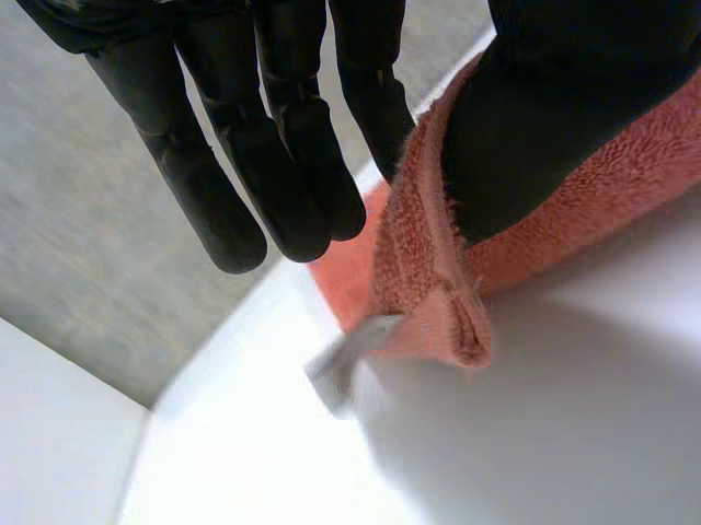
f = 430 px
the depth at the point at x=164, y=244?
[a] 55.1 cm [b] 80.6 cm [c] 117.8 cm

a

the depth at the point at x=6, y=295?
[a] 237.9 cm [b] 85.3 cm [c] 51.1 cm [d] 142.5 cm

c

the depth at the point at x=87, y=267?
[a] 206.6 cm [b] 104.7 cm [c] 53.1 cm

c

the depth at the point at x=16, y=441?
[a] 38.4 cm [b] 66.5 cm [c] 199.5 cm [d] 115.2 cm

a

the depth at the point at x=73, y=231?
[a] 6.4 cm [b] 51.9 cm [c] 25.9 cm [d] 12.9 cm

b

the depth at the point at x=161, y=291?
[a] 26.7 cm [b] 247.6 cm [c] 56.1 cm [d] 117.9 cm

c

